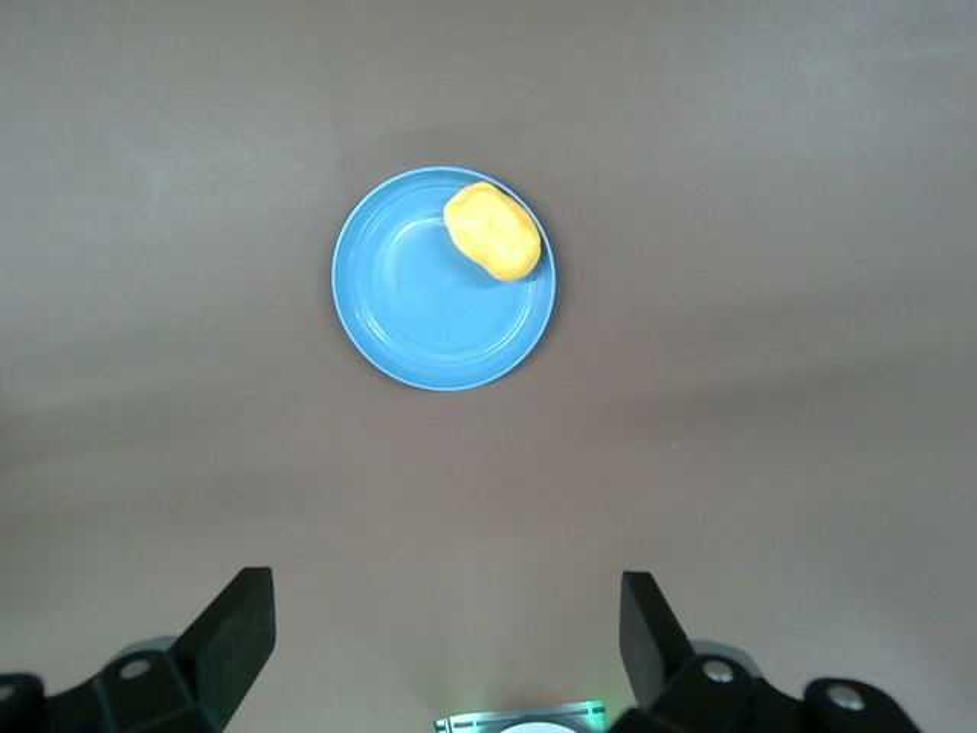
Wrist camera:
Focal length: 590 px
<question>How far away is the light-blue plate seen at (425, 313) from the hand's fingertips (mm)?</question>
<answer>409</answer>
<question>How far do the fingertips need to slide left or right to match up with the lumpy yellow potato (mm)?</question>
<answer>13 right</answer>
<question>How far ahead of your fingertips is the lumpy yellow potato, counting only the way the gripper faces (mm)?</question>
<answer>339</answer>
